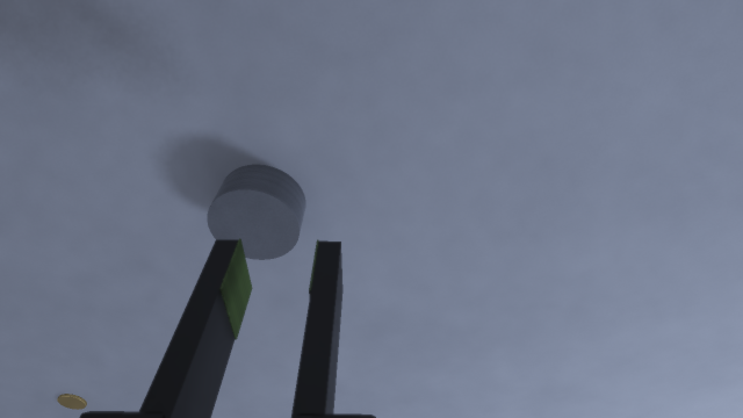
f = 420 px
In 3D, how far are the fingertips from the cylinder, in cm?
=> 5.0
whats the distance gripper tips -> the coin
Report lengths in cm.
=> 30.8
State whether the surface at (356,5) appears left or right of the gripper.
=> right
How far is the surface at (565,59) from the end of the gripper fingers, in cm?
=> 13.2
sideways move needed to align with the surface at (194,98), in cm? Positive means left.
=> +4.4
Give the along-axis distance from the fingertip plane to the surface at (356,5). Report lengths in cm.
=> 6.4
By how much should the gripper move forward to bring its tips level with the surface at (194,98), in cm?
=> 6.5
